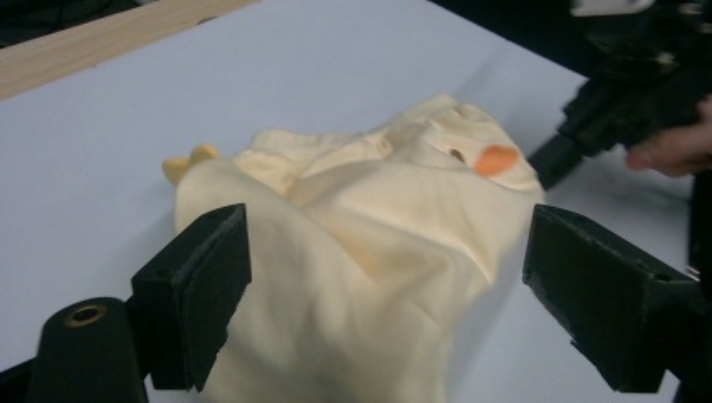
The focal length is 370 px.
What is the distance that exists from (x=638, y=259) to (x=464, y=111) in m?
0.21

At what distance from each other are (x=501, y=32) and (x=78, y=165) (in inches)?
20.13

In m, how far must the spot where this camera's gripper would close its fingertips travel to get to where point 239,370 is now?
0.11

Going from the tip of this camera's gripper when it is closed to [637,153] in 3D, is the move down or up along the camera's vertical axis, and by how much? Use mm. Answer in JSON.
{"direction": "up", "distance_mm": 42}

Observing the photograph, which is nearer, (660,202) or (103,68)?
(103,68)

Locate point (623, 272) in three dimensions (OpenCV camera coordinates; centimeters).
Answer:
(5.0, 1.3, 6.8)

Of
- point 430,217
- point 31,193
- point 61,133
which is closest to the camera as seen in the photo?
point 430,217

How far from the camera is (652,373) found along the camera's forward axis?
2.58 inches

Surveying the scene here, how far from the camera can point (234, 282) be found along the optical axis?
0.09 metres

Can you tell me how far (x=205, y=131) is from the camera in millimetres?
292

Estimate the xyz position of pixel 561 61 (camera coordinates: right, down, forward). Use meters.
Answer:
(0.272, -0.186, 0.478)

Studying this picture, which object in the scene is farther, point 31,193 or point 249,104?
point 249,104

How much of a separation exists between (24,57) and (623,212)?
0.56 metres

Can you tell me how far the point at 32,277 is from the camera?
0.20 metres

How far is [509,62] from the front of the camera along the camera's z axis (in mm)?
442

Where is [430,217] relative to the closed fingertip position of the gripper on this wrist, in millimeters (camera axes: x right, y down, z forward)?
(29, 1, 75)

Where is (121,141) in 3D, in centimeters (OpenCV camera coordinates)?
(-17.5, -4.5, 27.1)

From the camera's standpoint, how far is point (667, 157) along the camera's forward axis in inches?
9.89

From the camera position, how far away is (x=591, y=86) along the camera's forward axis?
273 millimetres

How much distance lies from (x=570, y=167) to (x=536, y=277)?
8.11 inches

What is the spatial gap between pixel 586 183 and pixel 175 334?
373 millimetres

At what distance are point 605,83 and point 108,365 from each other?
0.33m

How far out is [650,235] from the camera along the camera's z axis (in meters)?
0.32

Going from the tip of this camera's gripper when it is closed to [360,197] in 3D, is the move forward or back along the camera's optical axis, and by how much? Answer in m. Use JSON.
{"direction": "forward", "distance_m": 0.072}

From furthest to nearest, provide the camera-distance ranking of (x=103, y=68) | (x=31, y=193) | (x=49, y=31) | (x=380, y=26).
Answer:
(x=49, y=31) > (x=380, y=26) > (x=103, y=68) > (x=31, y=193)

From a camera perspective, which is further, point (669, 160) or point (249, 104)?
point (249, 104)

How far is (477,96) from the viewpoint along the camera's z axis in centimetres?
38.9
